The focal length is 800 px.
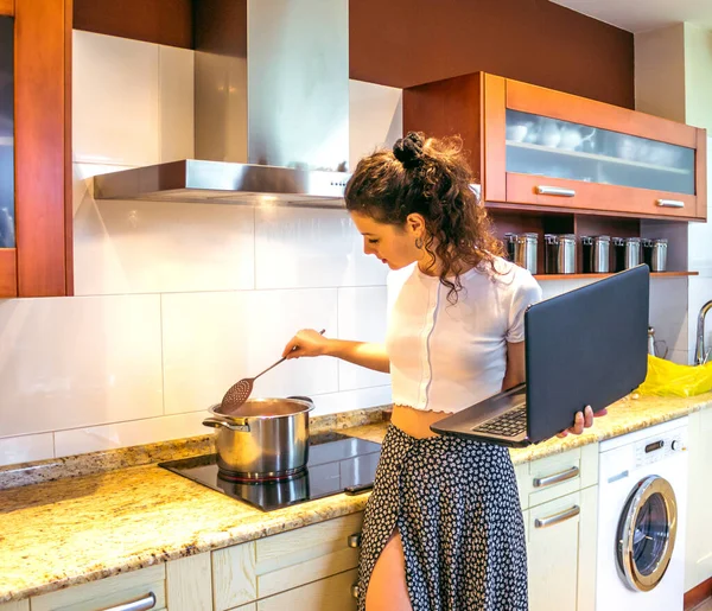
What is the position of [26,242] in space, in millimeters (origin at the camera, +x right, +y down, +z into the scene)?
(-660, -126, 1598)

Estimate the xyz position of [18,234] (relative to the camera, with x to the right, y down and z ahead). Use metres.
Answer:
(-0.67, -0.14, 1.59)

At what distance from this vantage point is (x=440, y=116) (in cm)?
266

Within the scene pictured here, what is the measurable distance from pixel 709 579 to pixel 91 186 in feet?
9.60

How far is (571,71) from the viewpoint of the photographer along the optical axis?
11.2 feet

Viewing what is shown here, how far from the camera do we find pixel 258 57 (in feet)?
6.77

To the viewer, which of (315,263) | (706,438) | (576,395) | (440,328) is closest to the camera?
(576,395)

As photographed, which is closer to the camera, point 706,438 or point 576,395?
point 576,395

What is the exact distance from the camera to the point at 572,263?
3.17 metres

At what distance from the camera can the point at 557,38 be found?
335 cm

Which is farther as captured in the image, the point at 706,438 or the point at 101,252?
the point at 706,438

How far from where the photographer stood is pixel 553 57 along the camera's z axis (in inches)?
131

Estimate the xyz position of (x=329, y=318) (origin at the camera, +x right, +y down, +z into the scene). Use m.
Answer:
(-0.09, 0.04, 2.59)

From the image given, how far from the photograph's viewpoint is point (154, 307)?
7.22ft

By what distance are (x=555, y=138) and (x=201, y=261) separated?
135cm

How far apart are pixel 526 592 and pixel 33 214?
4.53 ft

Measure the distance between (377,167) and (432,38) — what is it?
1.33 metres

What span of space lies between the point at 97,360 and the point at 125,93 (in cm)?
71

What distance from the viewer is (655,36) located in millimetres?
3699

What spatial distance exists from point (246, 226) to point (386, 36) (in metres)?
0.88

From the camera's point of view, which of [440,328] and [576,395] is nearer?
[576,395]

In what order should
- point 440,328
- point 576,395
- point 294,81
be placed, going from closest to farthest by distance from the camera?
1. point 576,395
2. point 440,328
3. point 294,81

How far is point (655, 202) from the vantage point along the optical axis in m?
3.21
